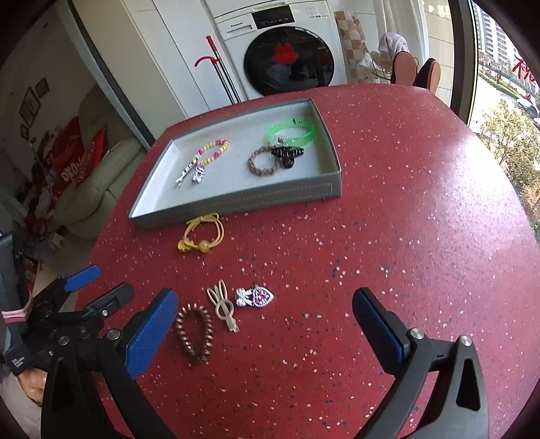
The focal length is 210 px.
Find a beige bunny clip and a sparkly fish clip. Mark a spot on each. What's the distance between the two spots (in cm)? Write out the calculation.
Beige bunny clip: pixel (223, 307), depth ~ 18.3 cm
Sparkly fish clip: pixel (254, 296), depth ~ 17.6 cm
Offset across the image ~ 3.3 cm
Depth offset = 18.3 - 17.6 = 0.7 cm
Total distance = sqrt(offset across the image**2 + depth offset**2) = sqrt(3.3**2 + 0.7**2) = 3.4 cm
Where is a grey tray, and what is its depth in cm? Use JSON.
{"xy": [236, 203], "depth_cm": 22.9}
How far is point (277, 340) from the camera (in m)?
0.157
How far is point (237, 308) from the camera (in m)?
0.183
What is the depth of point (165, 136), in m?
0.506
